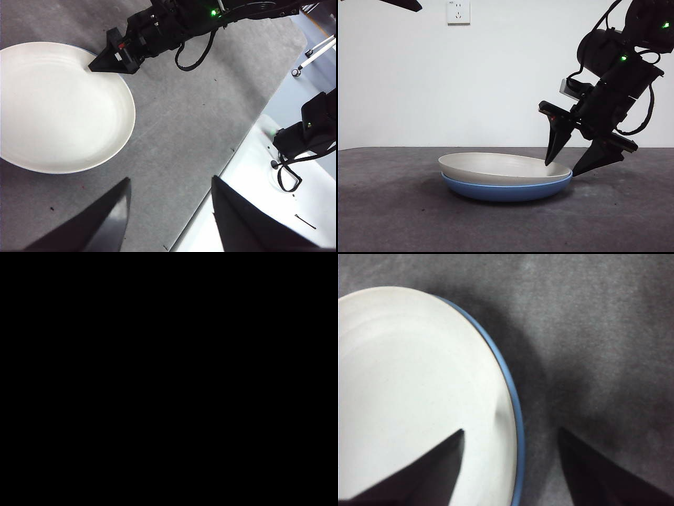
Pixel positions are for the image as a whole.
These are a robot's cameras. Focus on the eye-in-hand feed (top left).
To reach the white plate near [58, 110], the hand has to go left.
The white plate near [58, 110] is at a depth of 32.6 cm.
